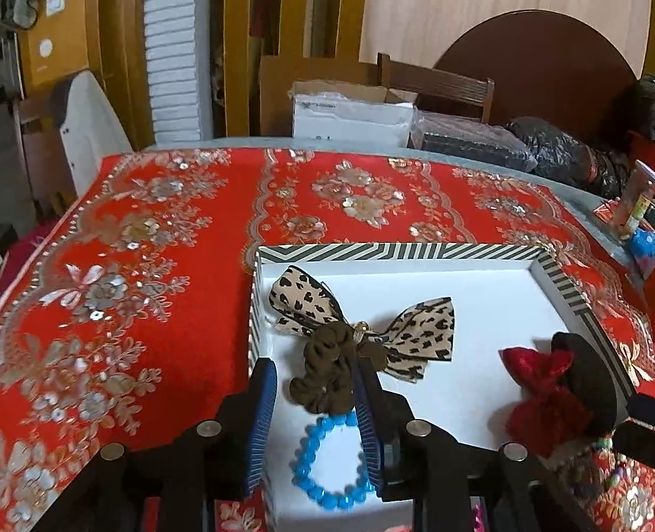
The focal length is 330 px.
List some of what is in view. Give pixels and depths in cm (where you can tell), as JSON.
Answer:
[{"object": "brown scrunchie", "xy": [324, 378], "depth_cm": 19.8}, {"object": "blue bead bracelet", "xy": [330, 463]}, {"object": "red bow", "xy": [545, 394], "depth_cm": 20.3}]

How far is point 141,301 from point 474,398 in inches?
11.75

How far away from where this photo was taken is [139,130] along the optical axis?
0.937m

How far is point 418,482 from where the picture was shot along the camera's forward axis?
62mm

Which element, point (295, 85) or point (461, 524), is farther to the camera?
point (295, 85)

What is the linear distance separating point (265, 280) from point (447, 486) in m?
0.249

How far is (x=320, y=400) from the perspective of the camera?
0.646 ft

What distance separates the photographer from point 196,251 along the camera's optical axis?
322 millimetres

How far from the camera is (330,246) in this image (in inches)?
11.24

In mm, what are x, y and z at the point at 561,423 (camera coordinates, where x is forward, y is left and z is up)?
(178, -180, -116)

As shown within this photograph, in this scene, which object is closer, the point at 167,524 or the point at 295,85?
the point at 167,524

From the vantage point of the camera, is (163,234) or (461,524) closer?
(461,524)

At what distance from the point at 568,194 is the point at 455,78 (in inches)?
19.05

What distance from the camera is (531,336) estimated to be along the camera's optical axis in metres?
0.272

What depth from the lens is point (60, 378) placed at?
190mm

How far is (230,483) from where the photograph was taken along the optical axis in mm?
61

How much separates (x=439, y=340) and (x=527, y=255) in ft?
0.669

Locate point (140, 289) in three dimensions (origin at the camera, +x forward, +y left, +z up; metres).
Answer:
(0.275, 0.179, -0.020)
